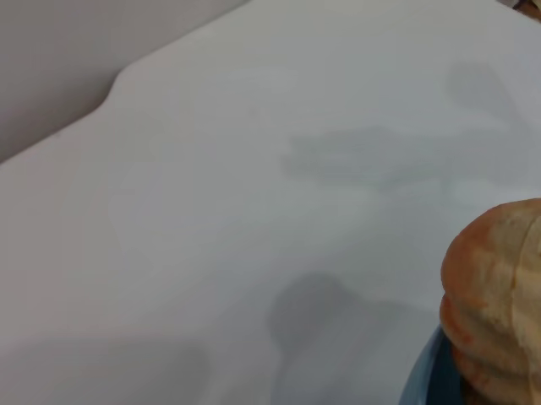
**Measured from the camera, is the surface at x=259, y=182 farther than the surface at x=252, y=360? (Y/N)**
Y.

**State how much farther from the camera the surface at x=404, y=65 is than the surface at x=395, y=221. (Unit: centimetres) No need to be exact. Spell it out.**
Eleven centimetres.

**How far does the surface at x=49, y=278 lie from the point of view of this shot? (Unit: centimetres) No need to be exact. Spell it out.**
Twenty-nine centimetres.

**Could you work out the distance between the surface at x=259, y=182 and the surface at x=49, y=278? (Unit: centimetres) No need to be exact. Spell it out.**
Fifteen centimetres.

**Distance of the surface at x=324, y=262 from the lens? (Unit: centimetres) No need to be exact. Spell it out.**
Thirty-two centimetres.

**Checking: how far is the surface at x=43, y=50 from my camera right now? (Unit: centimetres) No need to be exact. Spell it out.**
Thirty-three centimetres.

**Checking: how far is the surface at x=252, y=360 from the surface at x=404, y=65? (Unit: centimetres) No need to be exact. Spell it out.**
Thirty-one centimetres.

